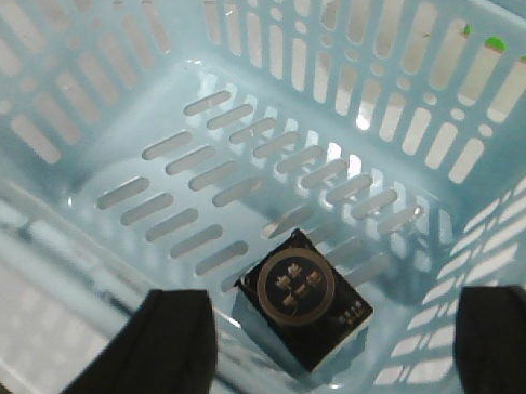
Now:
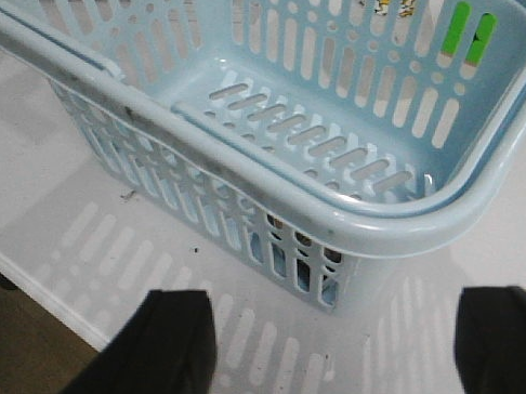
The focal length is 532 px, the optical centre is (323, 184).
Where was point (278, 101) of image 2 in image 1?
[266, 114]
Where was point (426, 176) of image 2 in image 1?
[442, 213]
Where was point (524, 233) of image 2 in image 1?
out of view
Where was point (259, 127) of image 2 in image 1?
[243, 151]
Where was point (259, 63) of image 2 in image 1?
[241, 66]
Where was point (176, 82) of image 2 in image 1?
[143, 95]
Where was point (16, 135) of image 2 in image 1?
out of view
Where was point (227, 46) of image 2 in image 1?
[203, 44]
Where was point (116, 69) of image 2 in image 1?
[12, 218]
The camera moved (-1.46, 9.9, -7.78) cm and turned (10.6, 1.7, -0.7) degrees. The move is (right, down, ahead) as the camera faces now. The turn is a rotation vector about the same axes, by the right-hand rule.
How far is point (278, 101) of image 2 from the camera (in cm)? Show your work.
Match in image 1: (266, 114)
Lens distortion: small
Without the rotation = (266, 114) rotated by (-10.6, -1.7, 0.7) degrees = (251, 212)
Shift in y = 212 - 101 = 111 px
Pixels from centre = 212 - 184 = 28 px
Depth = (focal length · move down - pixels from centre · move ahead) / shift = (532 · 9.9 - 28 · (-7.78)) / 111 = (5266.8 - (-217.84)) / 111 = 5484.64 / 111 = 49.4 cm
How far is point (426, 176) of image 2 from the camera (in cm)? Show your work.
Match in image 1: (442, 213)
Lens distortion: small
Without the rotation = (442, 213) rotated by (-10.6, -1.7, 0.7) degrees = (428, 315)
Shift in y = 315 - 176 = 139 px
Pixels from centre = 315 - 184 = 131 px
Depth = (focal length · move down - pixels from centre · move ahead) / shift = (532 · 9.9 - 131 · (-7.78)) / 139 = (5266.8 - (-1019.18)) / 139 = 6285.98 / 139 = 45.2 cm
